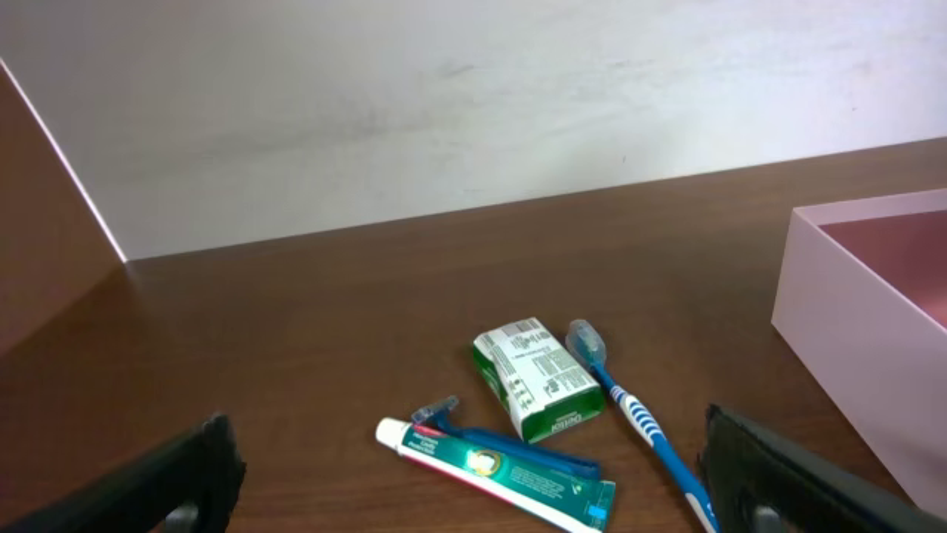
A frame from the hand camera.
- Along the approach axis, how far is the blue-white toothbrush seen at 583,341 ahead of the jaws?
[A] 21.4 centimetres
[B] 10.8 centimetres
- [A]
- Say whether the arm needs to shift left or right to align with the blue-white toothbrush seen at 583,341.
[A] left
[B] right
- [B]
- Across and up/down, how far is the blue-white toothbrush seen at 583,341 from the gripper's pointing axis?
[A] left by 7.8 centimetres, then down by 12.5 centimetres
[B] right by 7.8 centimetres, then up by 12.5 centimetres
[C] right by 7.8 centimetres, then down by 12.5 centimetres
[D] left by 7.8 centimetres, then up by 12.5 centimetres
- [C]
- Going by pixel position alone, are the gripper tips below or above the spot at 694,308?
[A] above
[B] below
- [B]
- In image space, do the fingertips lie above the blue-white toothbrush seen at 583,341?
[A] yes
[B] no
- [B]
